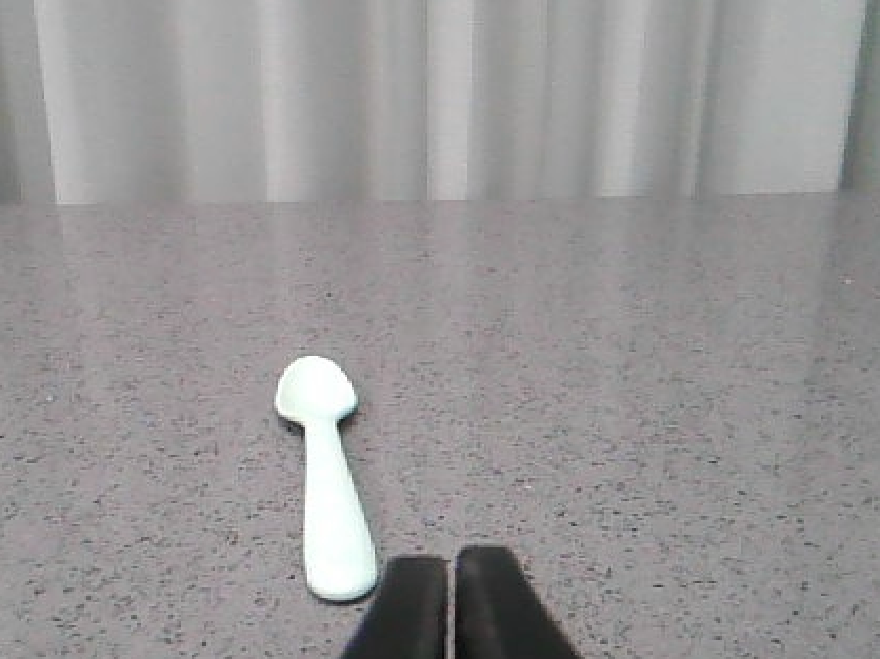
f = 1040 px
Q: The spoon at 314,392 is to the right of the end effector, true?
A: No
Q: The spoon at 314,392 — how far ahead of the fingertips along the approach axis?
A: About 28.9 cm along the axis.
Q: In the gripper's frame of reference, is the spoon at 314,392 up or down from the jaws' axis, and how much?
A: Move 9.8 cm down.
